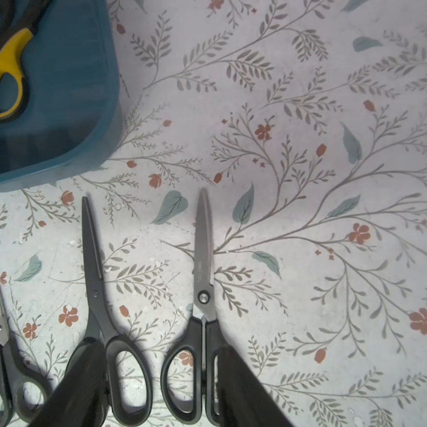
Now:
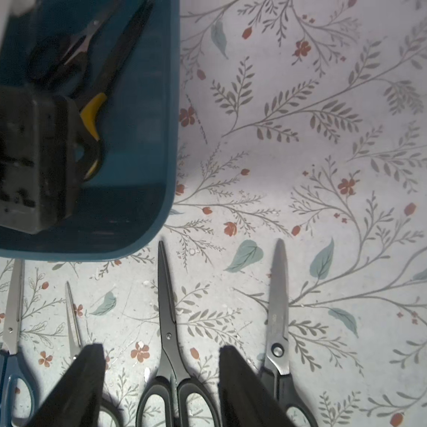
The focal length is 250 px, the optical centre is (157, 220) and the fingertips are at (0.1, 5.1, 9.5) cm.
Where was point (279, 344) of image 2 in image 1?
[204, 290]
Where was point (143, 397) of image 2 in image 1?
[70, 362]
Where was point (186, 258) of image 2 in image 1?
[112, 214]
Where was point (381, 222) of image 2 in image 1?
[296, 164]
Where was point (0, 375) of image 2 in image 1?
out of view
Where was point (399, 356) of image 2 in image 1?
[319, 293]
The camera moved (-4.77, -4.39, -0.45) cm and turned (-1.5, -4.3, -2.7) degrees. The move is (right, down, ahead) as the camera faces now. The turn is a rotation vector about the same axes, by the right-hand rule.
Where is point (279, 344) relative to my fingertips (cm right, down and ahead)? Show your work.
In image 1: (204, 290)
Lens distortion: small
Without the rotation = (204, 290) rotated by (1.5, 4.3, 2.7) degrees = (220, 287)
Shift in x = 220 − 279 = -59 px
Pixels from centre = 220 − 157 = 63 px
Depth = (focal length × move right − pixels from centre × move ahead) / shift = (250 × (-4.77) − 63 × (-0.45)) / (-59) = (-1192.5 − (-28.35)) / (-59) = -1164.15 / (-59) = 19.7 cm
Right of the camera ≈ 9.6 cm
Down from the camera ≈ 9.1 cm
Offset = (right, down, depth) − fingertips = (9.6, 9.1, 19.7) − (0.1, 5.1, 9.5) = (9.5, 4.0, 10.2) cm
Between the fingers? no
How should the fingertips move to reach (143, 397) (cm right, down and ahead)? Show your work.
In image 1: (70, 362)
Lens distortion: small
Without the rotation = (70, 362) rotated by (1.5, 4.3, 2.7) degrees = (85, 347)
Shift in x = 85 − 143 = -58 px
Pixels from centre = 85 − 157 = -72 px
Depth = (focal length × move right − pixels from centre × move ahead) / shift = (250 × (-4.77) − (-72) × (-0.45)) / (-58) = (-1192.5 − 32.4) / (-58) = -1224.9 / (-58) = 21.1 cm
Right of the camera ≈ -1.2 cm
Down from the camera ≈ 14.1 cm
Offset = (right, down, depth) − fingertips = (-1.2, 14.1, 21.1) − (0.1, 5.1, 9.5) = (-1.3, 9.0, 11.6) cm
Between the fingers? no
